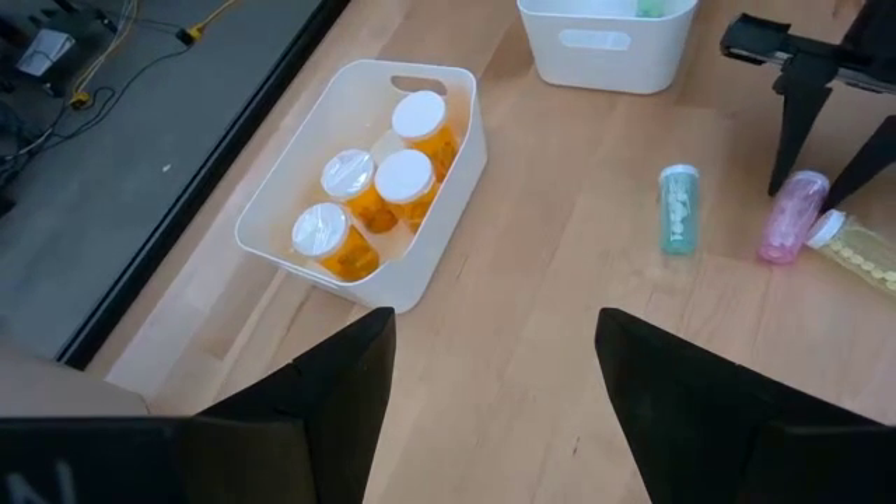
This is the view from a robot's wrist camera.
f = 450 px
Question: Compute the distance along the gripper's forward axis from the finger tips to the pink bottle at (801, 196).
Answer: Estimated 0.204 meters.

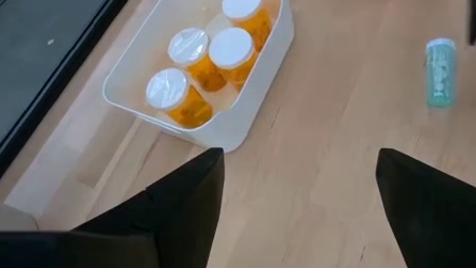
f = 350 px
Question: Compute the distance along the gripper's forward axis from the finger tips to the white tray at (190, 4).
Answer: Estimated 0.352 meters.

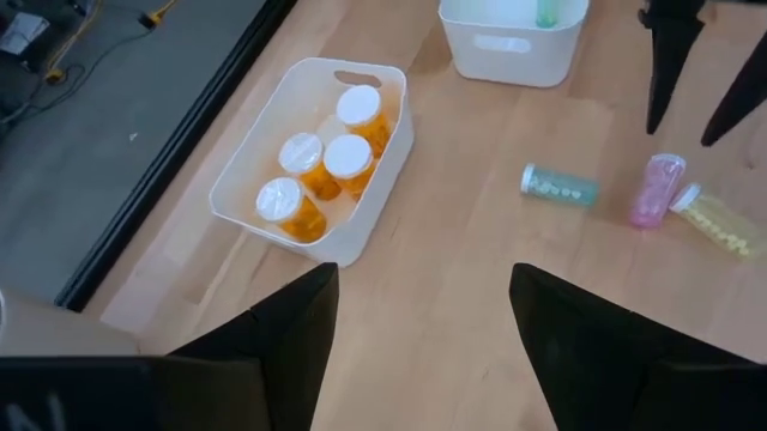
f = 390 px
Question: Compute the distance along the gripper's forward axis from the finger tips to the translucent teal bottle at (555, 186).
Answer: Estimated 0.252 meters.

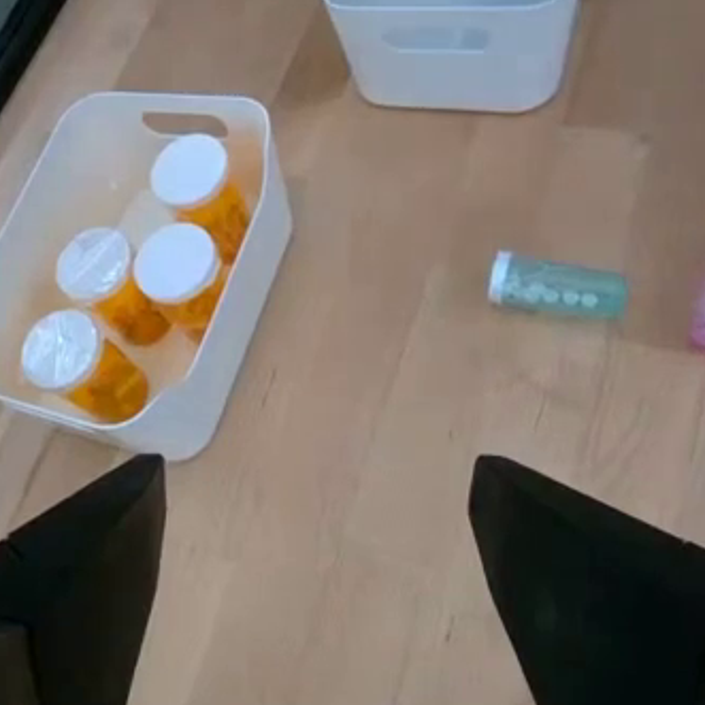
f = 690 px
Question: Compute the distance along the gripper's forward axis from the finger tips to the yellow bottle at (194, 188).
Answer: Estimated 0.294 meters.

